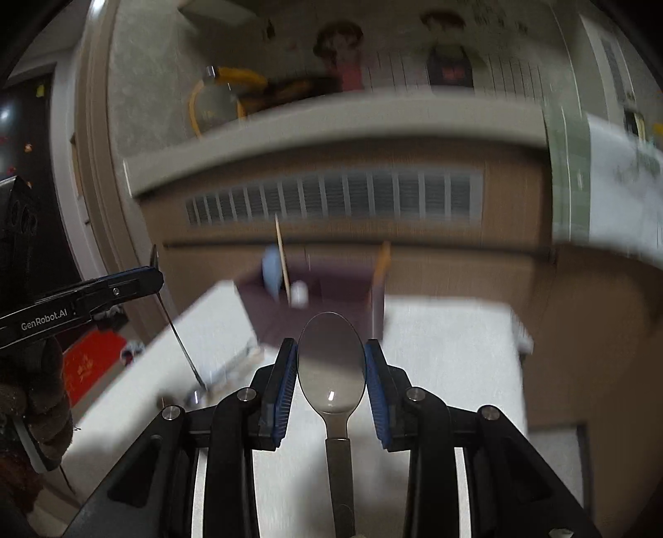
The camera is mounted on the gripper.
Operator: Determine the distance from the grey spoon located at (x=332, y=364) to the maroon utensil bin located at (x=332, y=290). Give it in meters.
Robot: 0.230 m.
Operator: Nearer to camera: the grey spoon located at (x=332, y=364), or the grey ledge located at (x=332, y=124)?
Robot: The grey spoon.
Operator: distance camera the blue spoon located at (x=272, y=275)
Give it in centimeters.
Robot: 35.2 cm.
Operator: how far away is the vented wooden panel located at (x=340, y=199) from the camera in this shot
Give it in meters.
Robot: 0.376 m.
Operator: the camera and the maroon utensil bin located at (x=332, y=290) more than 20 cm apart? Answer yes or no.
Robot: Yes.
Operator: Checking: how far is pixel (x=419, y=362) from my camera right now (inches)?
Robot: 11.8 in.
